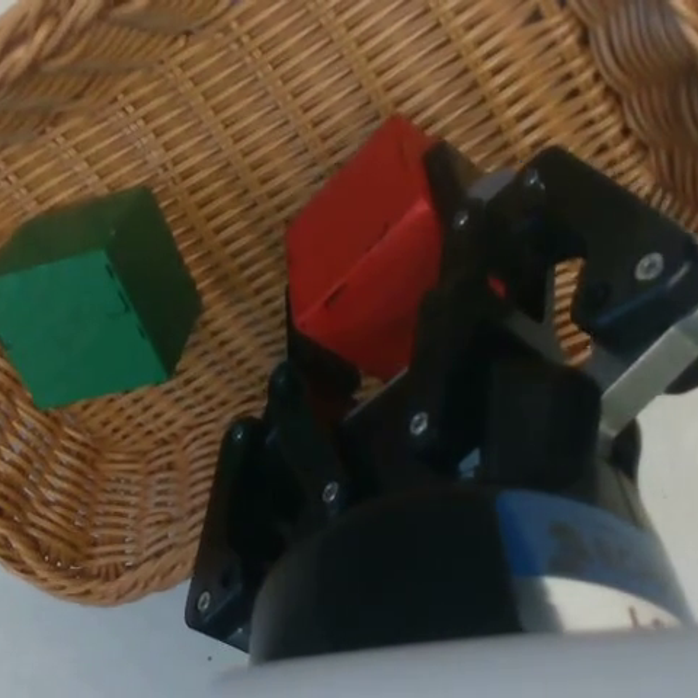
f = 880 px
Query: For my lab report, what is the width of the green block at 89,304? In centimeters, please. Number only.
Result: 6.8
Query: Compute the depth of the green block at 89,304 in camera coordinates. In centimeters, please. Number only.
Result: 26.9
